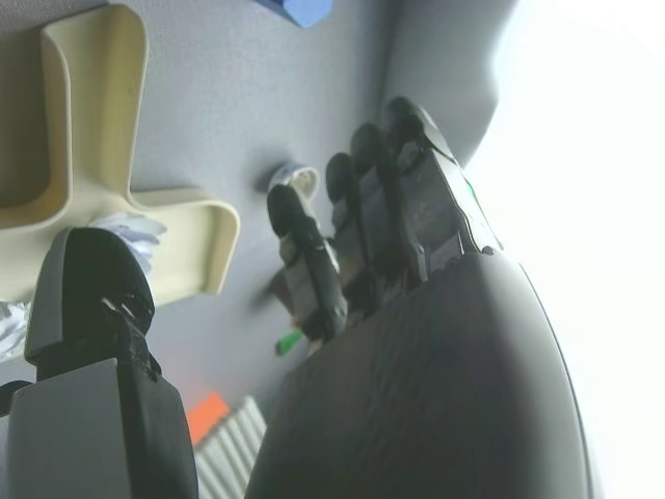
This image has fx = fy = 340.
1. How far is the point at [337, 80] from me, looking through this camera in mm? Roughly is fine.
249
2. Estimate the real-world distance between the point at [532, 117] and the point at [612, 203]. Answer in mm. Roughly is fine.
109
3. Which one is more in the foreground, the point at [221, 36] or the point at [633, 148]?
point at [221, 36]
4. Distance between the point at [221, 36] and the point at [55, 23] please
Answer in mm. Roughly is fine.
69
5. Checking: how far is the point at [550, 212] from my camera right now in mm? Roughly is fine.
308
